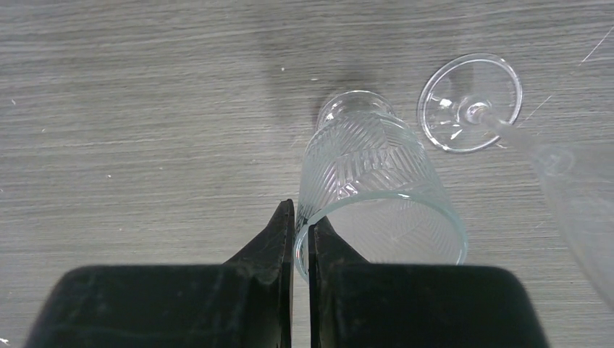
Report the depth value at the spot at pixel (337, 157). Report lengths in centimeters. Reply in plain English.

13 cm or so.

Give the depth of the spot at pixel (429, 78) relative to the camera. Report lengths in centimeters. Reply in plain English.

21 cm, roughly.

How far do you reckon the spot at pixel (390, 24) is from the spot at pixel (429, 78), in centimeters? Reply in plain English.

Straight line: 4 cm.

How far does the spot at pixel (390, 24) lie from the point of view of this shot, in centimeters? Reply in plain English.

Roughly 19 cm from the viewpoint.

